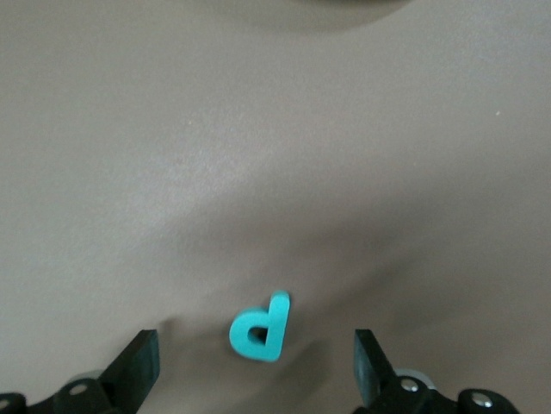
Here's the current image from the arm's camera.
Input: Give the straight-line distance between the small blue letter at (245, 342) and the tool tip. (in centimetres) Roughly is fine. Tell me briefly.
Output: The gap is 1 cm.
